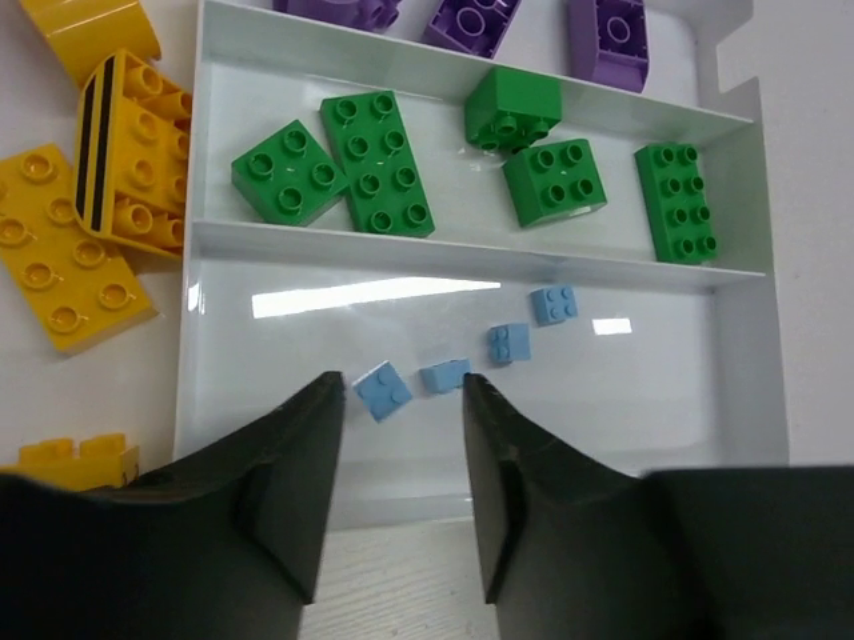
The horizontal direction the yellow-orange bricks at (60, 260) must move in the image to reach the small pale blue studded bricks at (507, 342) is right.
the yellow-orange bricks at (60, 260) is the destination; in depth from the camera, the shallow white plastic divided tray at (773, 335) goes closer
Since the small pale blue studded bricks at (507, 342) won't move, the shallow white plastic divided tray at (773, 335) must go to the left in the image to meet it.
